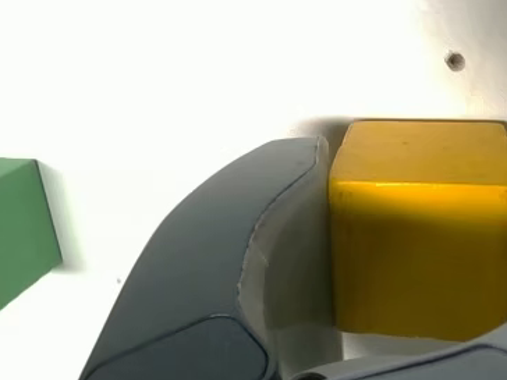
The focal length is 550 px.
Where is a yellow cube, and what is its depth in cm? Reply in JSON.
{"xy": [425, 195], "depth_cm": 10.9}
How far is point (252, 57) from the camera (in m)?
0.15
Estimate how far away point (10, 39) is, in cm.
16.7
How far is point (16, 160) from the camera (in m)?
0.18
